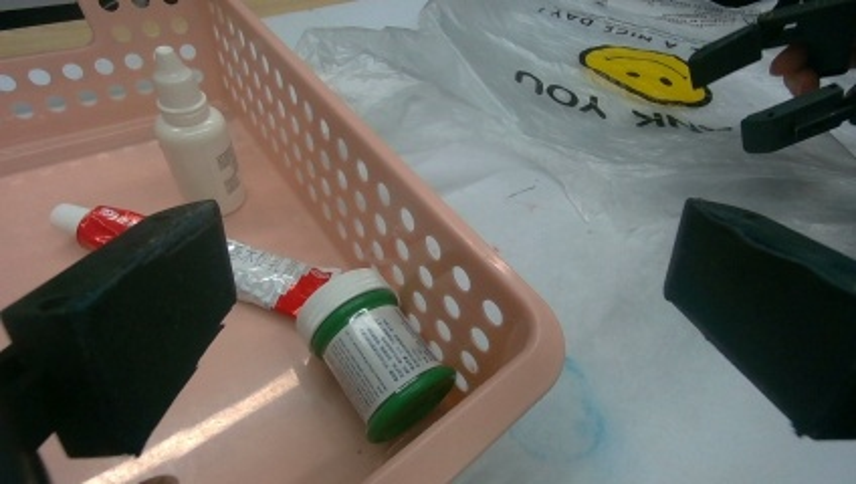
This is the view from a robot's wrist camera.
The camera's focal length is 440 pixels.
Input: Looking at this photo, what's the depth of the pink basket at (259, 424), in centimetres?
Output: I'd estimate 16.9 cm.
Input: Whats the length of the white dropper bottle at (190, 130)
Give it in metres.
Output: around 0.082 m
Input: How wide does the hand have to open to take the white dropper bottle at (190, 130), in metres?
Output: Maybe 0.030 m.
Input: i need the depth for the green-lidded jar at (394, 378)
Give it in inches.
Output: The depth is 5.8 in.
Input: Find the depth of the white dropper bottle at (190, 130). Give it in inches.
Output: Close to 7.7 in.
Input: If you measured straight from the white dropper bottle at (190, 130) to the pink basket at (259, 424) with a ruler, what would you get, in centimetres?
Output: Best guess: 13.1 cm.
